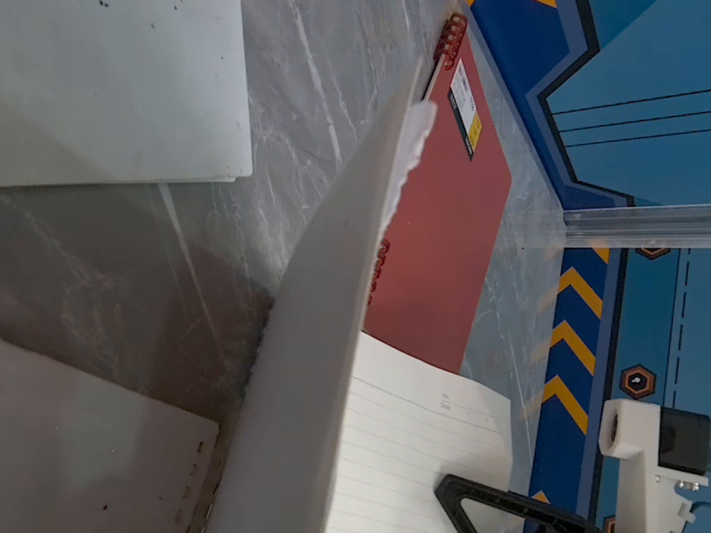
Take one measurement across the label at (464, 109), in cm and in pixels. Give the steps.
Real size ≈ 6.6 cm
Edges: (454, 72), (475, 147)
Apparent size = √((475 − 454)² + (147 − 72)²) = 78 px
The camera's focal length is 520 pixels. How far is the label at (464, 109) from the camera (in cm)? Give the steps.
Distance = focal length × real size ÷ apparent size = 520 × 6.6 ÷ 78 = 44.0 cm
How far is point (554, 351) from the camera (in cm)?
80.8
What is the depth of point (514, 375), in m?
0.624
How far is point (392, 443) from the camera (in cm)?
31.4
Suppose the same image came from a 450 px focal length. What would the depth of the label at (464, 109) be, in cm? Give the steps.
Distance = focal length × real size ÷ apparent size = 450 × 6.6 ÷ 78 = 38.1 cm
